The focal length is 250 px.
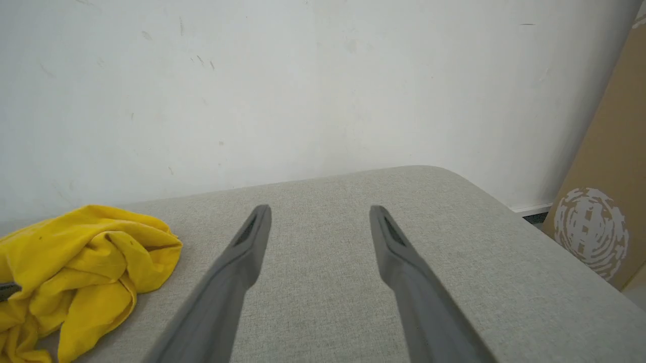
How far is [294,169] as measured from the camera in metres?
0.578

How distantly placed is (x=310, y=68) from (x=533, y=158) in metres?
0.651

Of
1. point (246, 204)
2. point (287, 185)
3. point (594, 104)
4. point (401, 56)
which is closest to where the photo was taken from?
point (246, 204)

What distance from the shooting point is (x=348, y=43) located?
0.457 metres

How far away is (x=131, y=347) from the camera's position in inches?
7.42

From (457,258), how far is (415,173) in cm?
20.4

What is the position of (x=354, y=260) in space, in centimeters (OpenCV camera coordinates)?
(3.5, 8.1, 25.4)

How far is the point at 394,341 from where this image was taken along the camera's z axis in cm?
18.7

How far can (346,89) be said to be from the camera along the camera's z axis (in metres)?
0.501

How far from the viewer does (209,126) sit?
50.3cm

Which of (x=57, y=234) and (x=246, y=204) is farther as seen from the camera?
(x=246, y=204)

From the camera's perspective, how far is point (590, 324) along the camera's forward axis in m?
0.188

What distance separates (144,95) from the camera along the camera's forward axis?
45.7 cm

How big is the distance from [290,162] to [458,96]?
1.305ft

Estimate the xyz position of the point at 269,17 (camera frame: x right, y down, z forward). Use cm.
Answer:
(-8.7, -28.1, 42.0)

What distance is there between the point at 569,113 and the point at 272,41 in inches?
29.43

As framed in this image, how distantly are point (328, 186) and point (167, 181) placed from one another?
38.2 cm

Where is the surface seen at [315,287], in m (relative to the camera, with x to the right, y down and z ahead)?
(-0.005, 0.098, 0.230)

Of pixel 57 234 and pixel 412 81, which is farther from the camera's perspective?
pixel 412 81

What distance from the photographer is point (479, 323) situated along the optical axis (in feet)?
0.636

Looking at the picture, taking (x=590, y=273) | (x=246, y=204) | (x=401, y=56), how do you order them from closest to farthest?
(x=590, y=273) < (x=246, y=204) < (x=401, y=56)

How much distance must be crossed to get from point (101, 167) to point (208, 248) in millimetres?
425

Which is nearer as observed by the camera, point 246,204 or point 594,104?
point 246,204
